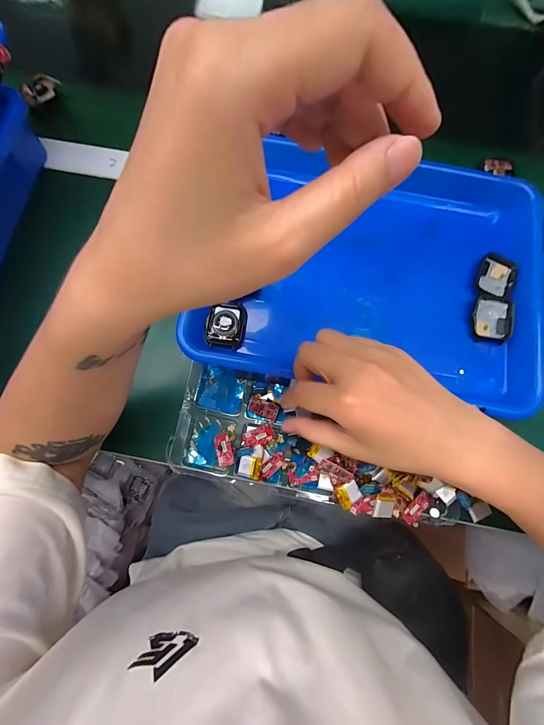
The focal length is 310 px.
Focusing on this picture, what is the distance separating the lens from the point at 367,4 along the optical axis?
0.243 feet

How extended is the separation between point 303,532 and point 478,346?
313mm

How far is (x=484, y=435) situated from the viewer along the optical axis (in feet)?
0.638

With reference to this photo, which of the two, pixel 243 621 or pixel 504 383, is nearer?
pixel 243 621

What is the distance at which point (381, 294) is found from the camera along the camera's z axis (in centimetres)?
30.7

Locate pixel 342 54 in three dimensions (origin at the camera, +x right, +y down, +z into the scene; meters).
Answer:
(0.018, -0.079, 0.080)

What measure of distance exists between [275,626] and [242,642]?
0.100 ft

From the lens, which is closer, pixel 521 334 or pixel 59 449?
pixel 59 449

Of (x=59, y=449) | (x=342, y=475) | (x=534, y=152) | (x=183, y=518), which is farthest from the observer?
(x=534, y=152)

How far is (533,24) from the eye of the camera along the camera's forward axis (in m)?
0.419

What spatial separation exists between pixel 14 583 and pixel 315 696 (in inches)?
7.33

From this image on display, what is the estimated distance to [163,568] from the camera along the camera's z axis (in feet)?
1.194

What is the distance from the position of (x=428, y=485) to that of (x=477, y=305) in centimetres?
17.4

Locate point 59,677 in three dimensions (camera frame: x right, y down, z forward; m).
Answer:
(-0.110, 0.163, 0.161)

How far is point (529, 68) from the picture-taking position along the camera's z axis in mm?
1350

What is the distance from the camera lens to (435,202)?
0.340 m

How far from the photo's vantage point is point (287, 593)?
0.833 ft

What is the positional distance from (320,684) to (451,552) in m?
0.611

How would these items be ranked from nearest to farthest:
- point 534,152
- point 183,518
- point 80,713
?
point 80,713, point 183,518, point 534,152

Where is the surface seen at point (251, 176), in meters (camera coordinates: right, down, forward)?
(-0.006, -0.054, 0.091)

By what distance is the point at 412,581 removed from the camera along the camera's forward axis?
0.346m

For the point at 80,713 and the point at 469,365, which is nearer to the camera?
the point at 80,713

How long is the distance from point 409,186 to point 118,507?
2.707 ft
